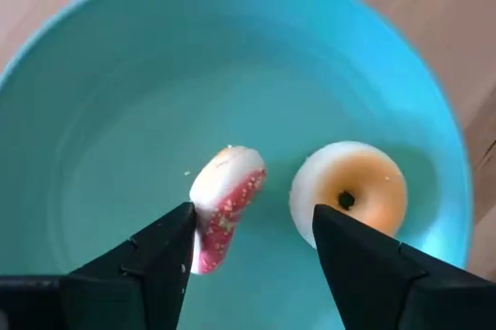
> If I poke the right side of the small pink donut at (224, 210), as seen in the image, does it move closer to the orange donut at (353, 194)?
No.
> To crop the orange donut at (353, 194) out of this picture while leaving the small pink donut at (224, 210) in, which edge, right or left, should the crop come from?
Right.
